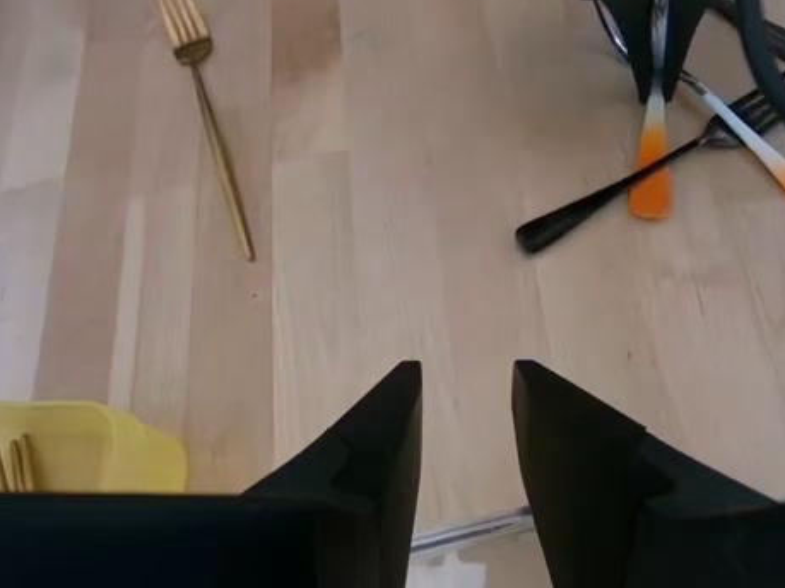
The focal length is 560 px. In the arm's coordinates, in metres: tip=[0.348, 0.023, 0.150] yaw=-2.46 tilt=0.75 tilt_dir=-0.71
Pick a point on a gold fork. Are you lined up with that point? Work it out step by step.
Gold fork: pixel (187, 26)
Spot straight below the gripper: (493, 457)
Gap right in the image: about -0.194 m
Gap up in the image: about 0.286 m
Image right, in the arm's axes = (cos(yaw), sin(yaw)) = (cos(-2.46), sin(-2.46)) = (-0.777, -0.630)
Image up, in the arm's axes = (-sin(yaw), cos(yaw)) = (0.630, -0.777)
Move = gap right * image right + gap up * image up = -0.194 * (-0.777, -0.630) + 0.286 * (0.630, -0.777) = (0.331, -0.100) m
New position = tip + move = (0.348, 0.023) + (0.331, -0.100) = (0.679, -0.077) m
Length of the move = sqrt(0.331^2 + (-0.100)^2) = 0.346 m
Lined up (within 0.02 m)? 0.346 >= 0.02, so no
